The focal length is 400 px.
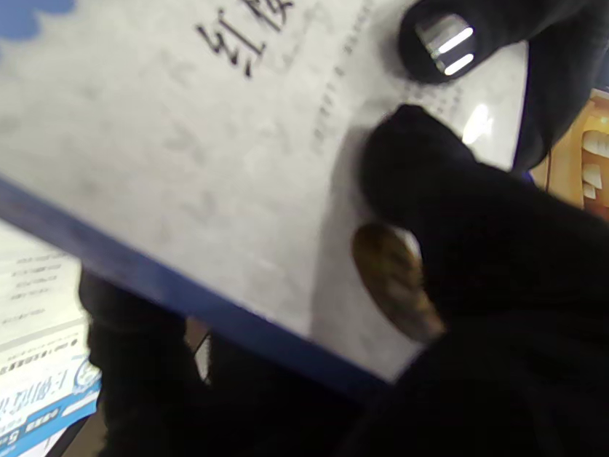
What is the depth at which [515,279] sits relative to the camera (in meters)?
0.061

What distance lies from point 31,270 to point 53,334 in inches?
3.07

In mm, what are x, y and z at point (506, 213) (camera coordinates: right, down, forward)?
(33, -2, 67)

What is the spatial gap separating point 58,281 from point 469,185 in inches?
12.31

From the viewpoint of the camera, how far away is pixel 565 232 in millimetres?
61

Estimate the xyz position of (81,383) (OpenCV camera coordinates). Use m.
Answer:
(-0.219, 0.152, 0.382)

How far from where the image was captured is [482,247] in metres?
0.067

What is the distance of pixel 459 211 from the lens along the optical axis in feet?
0.238

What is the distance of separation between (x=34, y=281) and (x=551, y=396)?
1.022 feet

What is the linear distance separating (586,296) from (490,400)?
2.0 centimetres

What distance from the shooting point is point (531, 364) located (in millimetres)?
51

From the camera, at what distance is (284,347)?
8.1 cm

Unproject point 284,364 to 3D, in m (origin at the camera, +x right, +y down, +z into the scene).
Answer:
(-0.004, 0.028, 0.082)

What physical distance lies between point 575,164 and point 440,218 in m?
0.569

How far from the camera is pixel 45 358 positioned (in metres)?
0.314

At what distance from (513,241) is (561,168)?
56.3cm

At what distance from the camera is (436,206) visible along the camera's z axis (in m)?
0.077

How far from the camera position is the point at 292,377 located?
0.272ft
